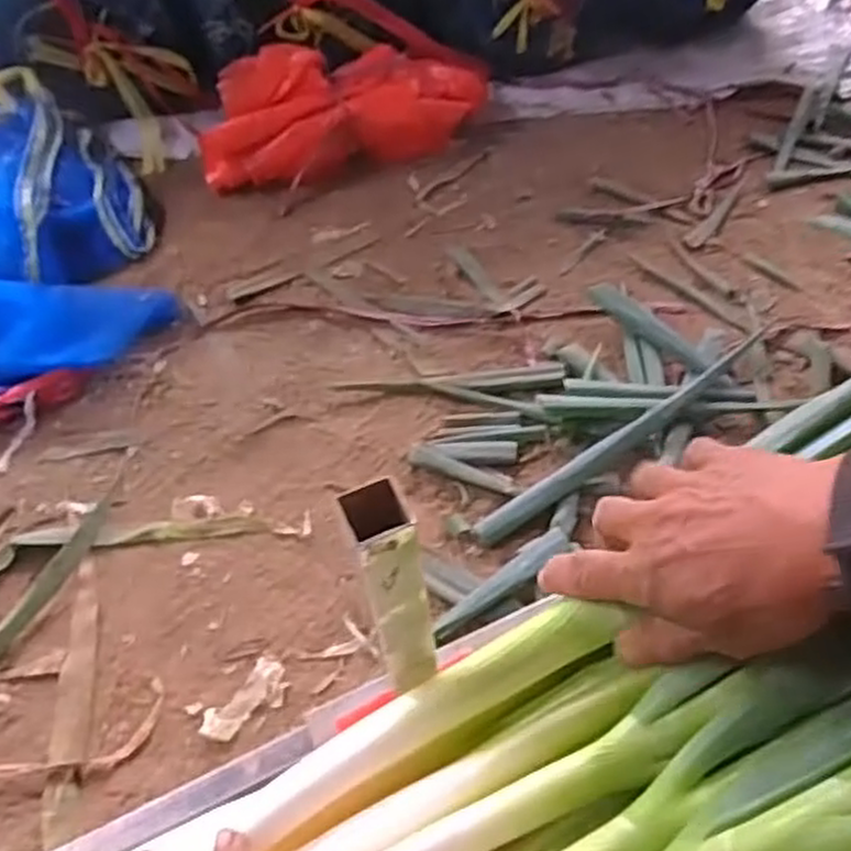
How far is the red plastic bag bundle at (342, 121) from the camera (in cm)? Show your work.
Edge pixels: (200, 135), (487, 97)
Physical size ≈ 39.0 cm
Apparent size = √((487 − 200)² + (135 − 97)²) = 290 px
Focal length ≈ 820 px
Distance = focal length × physical size ÷ apparent size = 820 × 39.0 ÷ 290 = 110.3 cm
